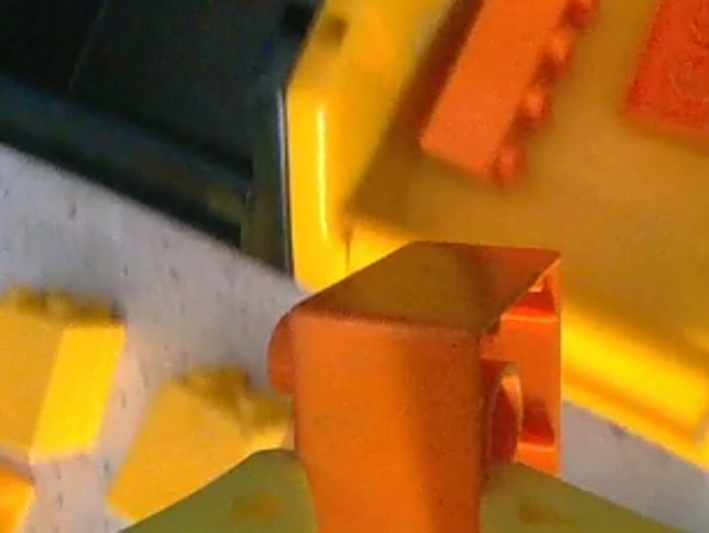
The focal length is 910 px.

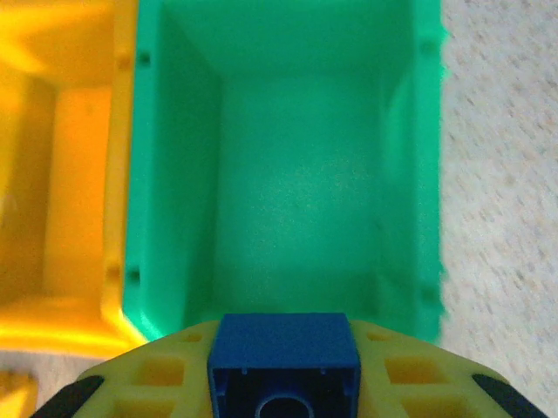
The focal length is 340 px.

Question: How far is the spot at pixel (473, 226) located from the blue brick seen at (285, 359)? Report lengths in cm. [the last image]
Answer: I'd say 16.3 cm.

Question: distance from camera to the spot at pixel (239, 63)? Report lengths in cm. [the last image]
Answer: It's about 19.3 cm away.

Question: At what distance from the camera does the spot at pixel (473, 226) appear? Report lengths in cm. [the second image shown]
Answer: That's 18.9 cm.

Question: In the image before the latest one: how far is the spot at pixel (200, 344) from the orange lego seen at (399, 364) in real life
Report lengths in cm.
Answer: Somewhere around 20.4 cm.

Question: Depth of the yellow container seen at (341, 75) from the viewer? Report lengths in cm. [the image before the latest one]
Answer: It's about 18.8 cm away.

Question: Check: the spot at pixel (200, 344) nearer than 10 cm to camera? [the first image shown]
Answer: No

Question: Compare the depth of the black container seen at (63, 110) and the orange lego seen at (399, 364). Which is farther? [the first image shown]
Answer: The black container is farther.

